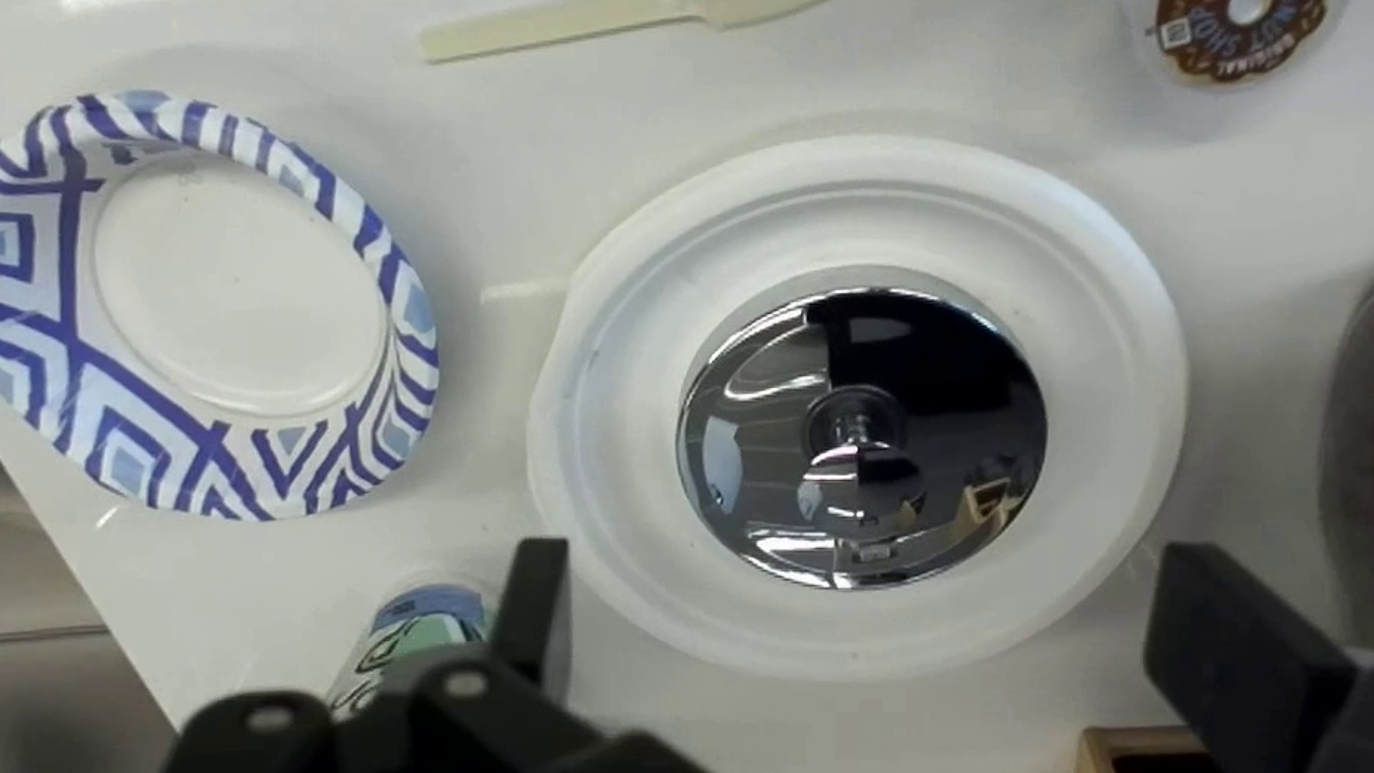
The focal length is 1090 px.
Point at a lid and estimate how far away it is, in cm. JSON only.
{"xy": [865, 413], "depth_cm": 37.8}
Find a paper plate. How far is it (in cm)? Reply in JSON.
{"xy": [202, 320], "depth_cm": 37.9}
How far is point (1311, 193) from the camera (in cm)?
33.2
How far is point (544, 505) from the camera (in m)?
0.401
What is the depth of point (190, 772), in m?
0.099
